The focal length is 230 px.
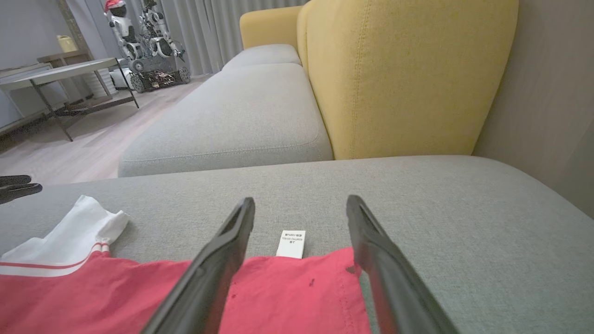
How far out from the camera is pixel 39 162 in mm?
1424

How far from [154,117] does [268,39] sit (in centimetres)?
143.2

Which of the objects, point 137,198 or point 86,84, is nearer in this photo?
point 137,198

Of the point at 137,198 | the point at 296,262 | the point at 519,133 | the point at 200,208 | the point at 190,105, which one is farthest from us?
the point at 190,105

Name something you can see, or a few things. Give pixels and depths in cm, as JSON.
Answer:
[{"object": "red hem", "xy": [297, 292], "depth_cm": 19.4}, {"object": "table", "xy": [60, 74], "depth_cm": 153.0}, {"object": "yellow cushion", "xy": [409, 78], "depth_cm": 40.5}]

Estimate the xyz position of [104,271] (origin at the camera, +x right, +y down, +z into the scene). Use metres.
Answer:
(-0.189, 0.084, 0.217)

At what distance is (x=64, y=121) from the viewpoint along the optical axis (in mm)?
2074

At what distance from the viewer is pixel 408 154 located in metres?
0.495

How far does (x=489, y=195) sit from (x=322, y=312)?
28.4cm

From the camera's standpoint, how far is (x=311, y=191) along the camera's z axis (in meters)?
0.324

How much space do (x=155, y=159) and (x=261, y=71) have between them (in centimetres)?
82.3

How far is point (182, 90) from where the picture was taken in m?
2.653

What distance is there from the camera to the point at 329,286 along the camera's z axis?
19.1cm

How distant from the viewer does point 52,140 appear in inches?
68.06

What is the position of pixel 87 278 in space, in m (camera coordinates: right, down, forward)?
(-0.207, 0.092, 0.217)

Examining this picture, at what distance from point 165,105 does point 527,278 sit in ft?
8.675

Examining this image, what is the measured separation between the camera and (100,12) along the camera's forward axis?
278.0 cm

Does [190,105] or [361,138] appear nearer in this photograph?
[361,138]
